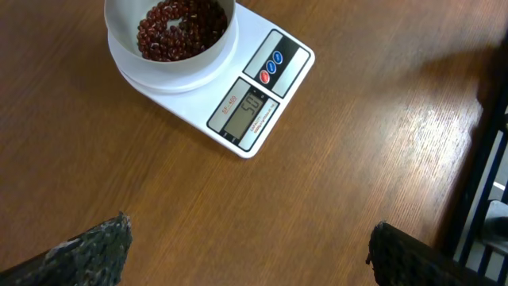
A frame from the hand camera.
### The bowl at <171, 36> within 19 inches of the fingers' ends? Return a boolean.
True

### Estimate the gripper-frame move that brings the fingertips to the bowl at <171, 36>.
3.4 inches to the left / 2.2 inches up / 8.8 inches forward

